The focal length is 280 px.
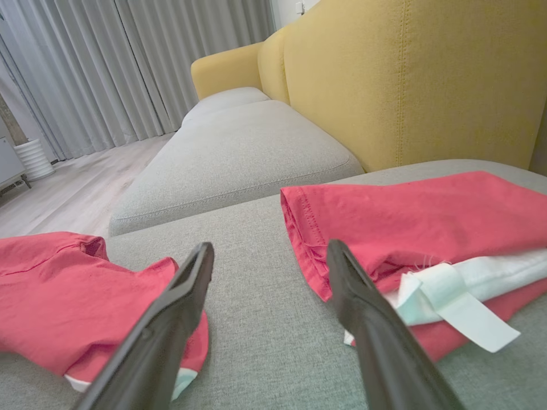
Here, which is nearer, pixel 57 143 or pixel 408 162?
pixel 408 162

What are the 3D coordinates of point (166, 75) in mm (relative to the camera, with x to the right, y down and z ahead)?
(-1194, -1445, 3217)

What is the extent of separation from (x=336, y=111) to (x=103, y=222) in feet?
4.195

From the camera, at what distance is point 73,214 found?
5.293 ft

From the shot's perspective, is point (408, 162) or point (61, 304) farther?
point (408, 162)

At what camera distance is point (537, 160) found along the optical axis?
556mm

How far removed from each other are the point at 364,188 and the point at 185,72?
137.55 inches

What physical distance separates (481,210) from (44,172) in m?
3.531

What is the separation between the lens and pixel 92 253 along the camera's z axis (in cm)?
26.9

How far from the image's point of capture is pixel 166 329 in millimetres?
68

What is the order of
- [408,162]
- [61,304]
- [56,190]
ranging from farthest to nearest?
1. [56,190]
2. [408,162]
3. [61,304]

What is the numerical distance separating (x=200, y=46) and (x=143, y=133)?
1.184 meters

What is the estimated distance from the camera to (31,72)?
9.788ft

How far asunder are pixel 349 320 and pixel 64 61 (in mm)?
4021

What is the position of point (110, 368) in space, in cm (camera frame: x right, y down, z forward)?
(-3.6, 3.6, 5.7)

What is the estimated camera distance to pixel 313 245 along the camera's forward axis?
8.78 inches

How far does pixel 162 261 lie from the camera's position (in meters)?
0.245

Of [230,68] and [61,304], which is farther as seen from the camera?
[230,68]

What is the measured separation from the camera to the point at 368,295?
7.7 centimetres

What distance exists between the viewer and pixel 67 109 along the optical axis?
3.181 m

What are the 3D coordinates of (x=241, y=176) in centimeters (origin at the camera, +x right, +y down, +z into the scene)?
(-6.5, -5.6, 57.3)

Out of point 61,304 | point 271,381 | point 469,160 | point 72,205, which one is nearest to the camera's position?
point 271,381

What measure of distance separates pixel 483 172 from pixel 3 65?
14.032ft
